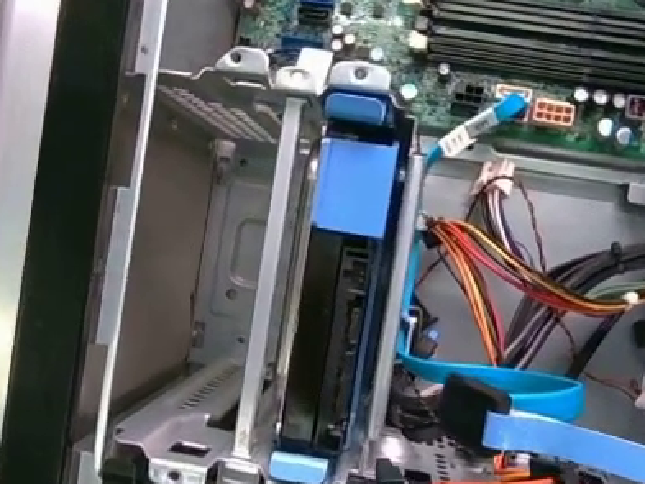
Operator: farther from camera: the spot at pixel <114, 130> than the spot at pixel <537, 292>? (Y/N)
Robot: N
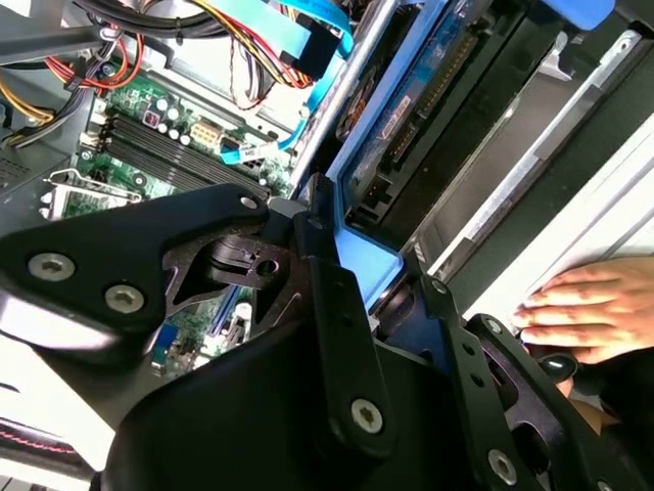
Operator: farther from camera: the spot at pixel <276, 109> than the spot at pixel <569, 321>? (Y/N)
Robot: N
